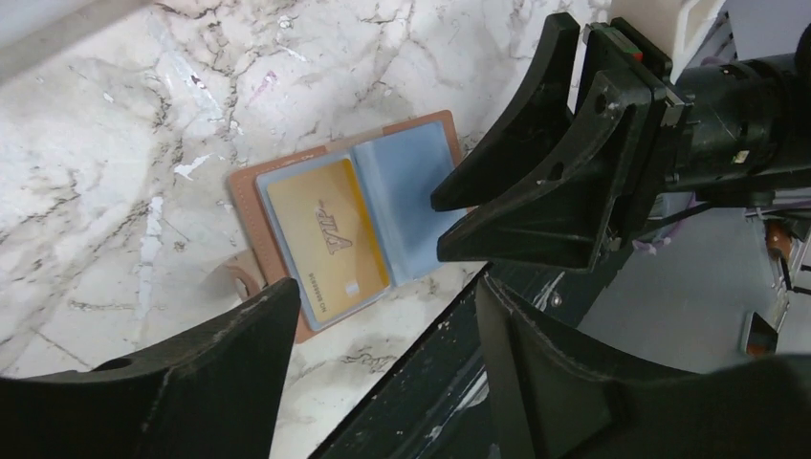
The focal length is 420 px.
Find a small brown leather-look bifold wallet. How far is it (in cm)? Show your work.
Location: (344, 227)
Edges: (325, 145), (371, 302)
Size in the image = sqrt((371 - 325)**2 + (302 - 145)**2) = 164 px
Real size ~ 10.0 cm
Distance from the camera = focal length * real size / size in the image = 420 * 10.0 / 164 = 25.6 cm
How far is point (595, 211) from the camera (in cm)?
19.3
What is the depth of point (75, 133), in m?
0.182
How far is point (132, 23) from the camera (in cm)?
19.2
